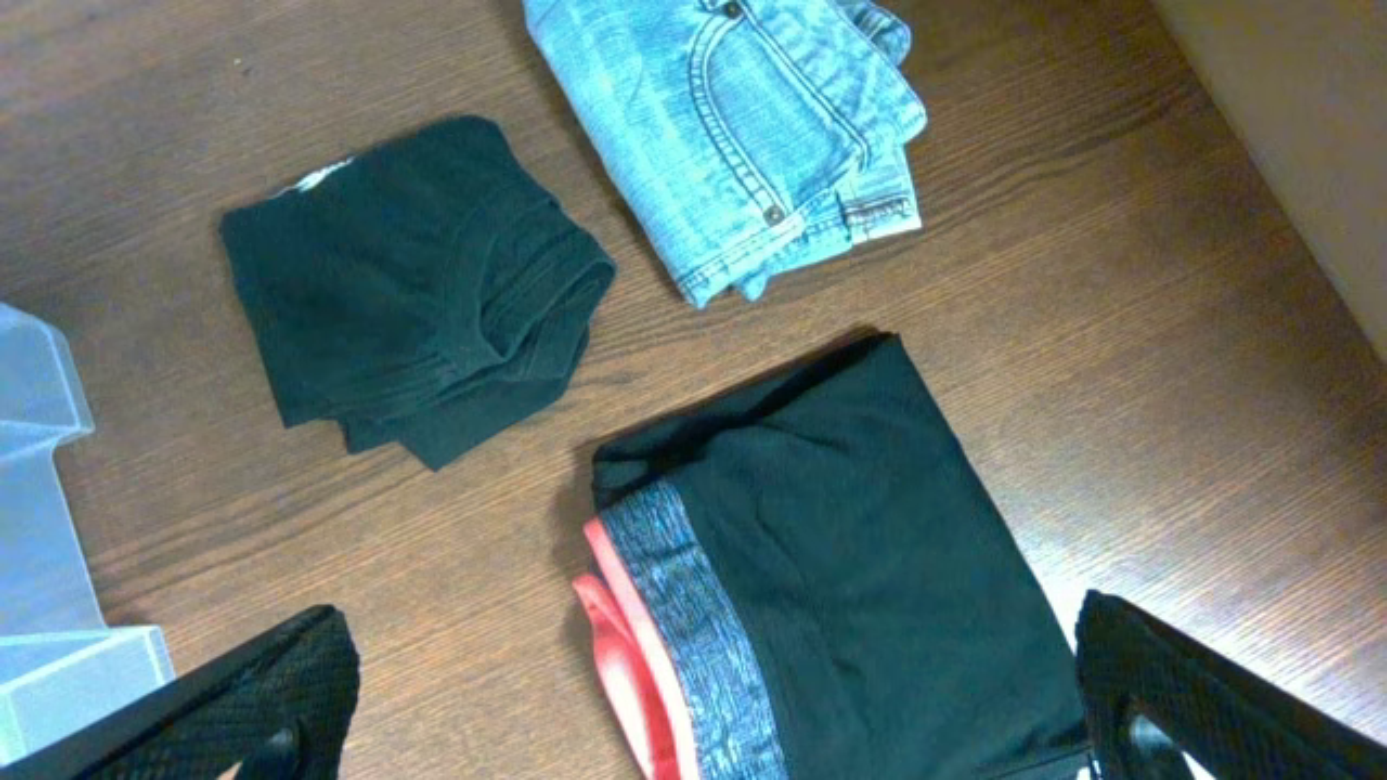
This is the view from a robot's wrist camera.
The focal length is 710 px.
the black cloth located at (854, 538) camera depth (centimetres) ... 33.7
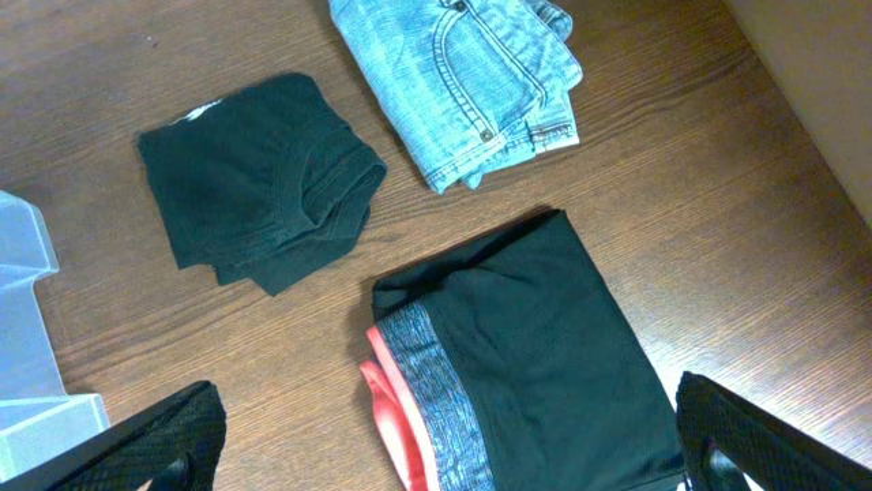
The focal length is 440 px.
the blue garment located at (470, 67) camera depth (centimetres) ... 35.1
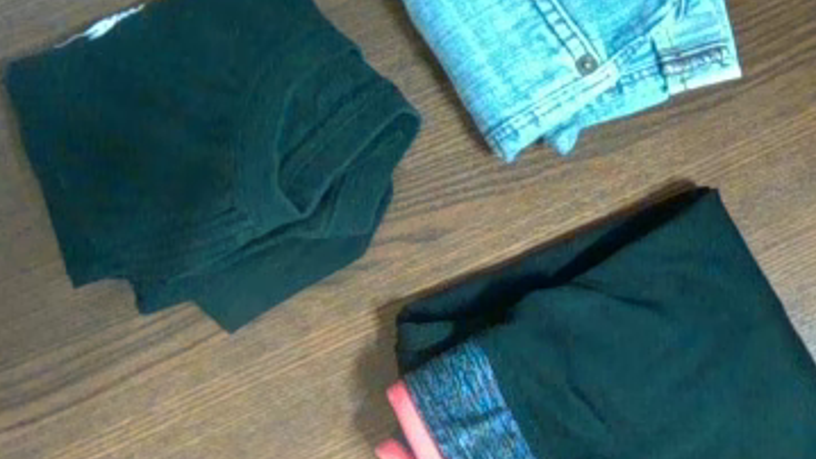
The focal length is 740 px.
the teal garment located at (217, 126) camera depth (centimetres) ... 33.6
